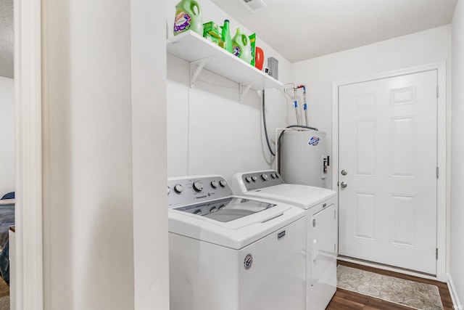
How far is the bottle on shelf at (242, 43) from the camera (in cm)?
187.7
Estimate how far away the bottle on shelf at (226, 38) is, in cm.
173.3
